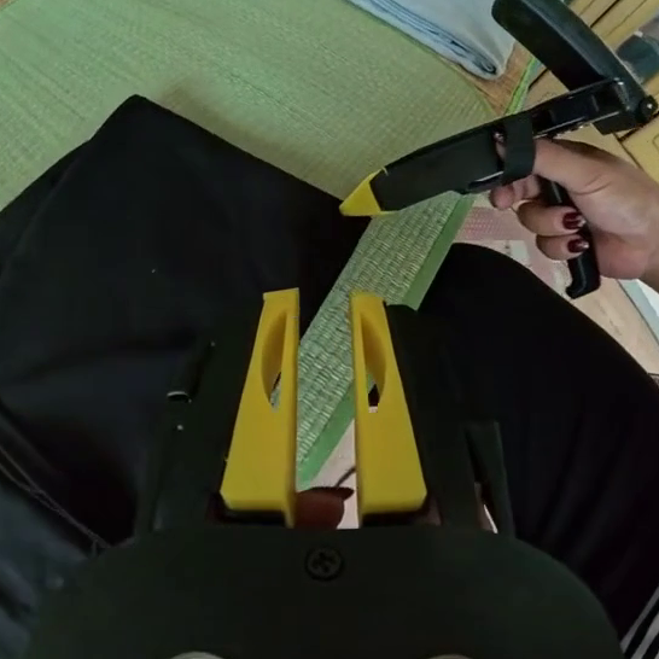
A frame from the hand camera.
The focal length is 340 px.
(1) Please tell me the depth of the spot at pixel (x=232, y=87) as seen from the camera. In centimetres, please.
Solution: 29.9
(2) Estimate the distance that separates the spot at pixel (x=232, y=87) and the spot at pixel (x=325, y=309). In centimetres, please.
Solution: 26.8
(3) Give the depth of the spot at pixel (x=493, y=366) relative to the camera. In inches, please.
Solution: 10.1
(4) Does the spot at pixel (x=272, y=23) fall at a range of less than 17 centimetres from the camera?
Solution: No
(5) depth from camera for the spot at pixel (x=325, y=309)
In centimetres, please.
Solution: 25.0
